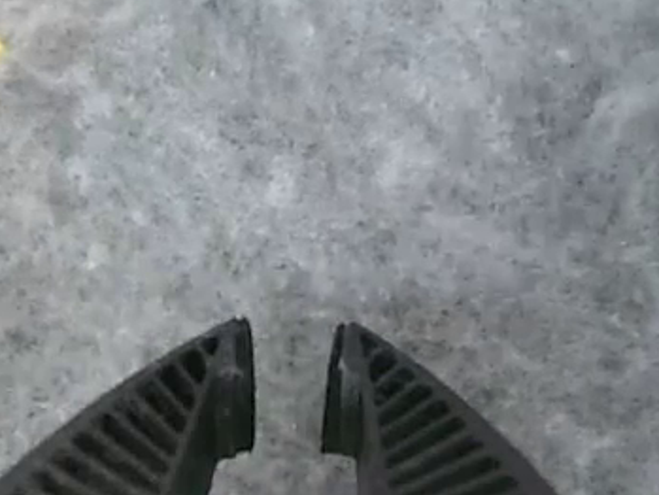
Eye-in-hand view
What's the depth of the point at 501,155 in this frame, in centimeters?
14.5 centimeters
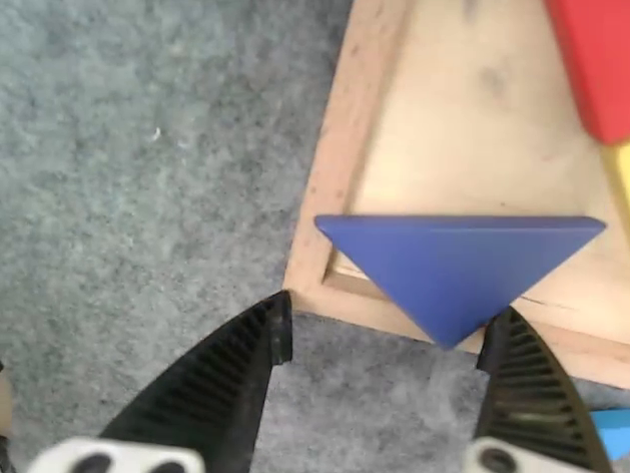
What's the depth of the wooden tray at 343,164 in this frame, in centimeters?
10.1 centimeters
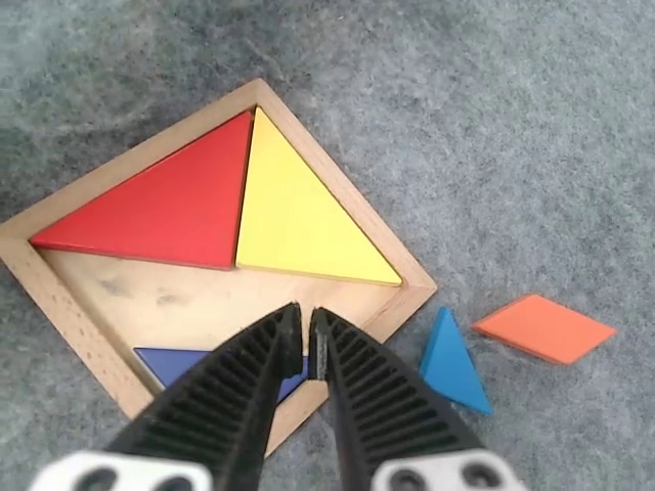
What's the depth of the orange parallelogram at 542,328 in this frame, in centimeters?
20.6 centimeters
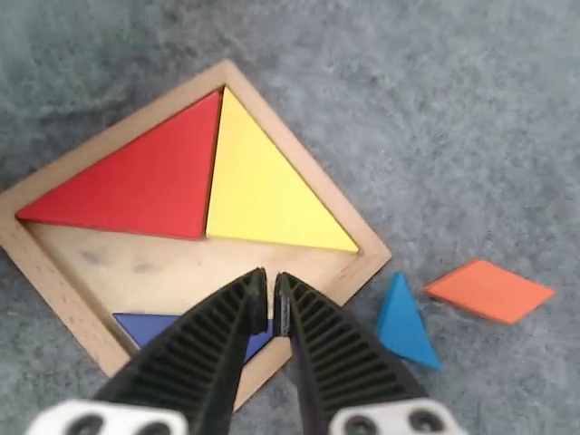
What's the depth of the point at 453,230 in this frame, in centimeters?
21.3 centimeters
